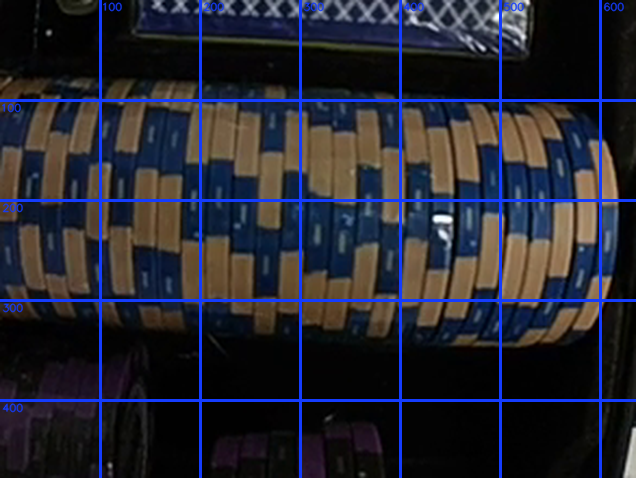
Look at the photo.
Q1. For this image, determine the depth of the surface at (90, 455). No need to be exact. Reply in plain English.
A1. The z-distance from the camera to the surface at (90, 455) is 104 millimeters.

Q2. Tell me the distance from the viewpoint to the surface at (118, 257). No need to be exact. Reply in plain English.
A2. The distance between the lens and the surface at (118, 257) is 98 millimeters.

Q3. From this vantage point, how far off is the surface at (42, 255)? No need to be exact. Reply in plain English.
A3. The surface at (42, 255) lies at roughly 98 millimeters from the camera.

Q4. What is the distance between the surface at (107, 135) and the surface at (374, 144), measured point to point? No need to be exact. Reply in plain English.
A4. The surface at (107, 135) and the surface at (374, 144) are 37 millimeters apart.

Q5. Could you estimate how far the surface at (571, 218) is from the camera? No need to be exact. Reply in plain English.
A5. In camera coordinates, the surface at (571, 218) has a depth of 99 millimeters.

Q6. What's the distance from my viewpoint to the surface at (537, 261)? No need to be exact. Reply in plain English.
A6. The photo places the surface at (537, 261) at a depth of 100 millimeters.

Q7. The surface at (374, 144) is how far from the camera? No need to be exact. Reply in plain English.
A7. The distance from the camera to the surface at (374, 144) is 100 millimeters.

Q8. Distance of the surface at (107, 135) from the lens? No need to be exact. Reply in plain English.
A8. In this image, the depth of the surface at (107, 135) is roughly 98 millimeters.

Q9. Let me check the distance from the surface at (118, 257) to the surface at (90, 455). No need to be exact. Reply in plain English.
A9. The distance from the surface at (118, 257) to the surface at (90, 455) is 31 millimeters.

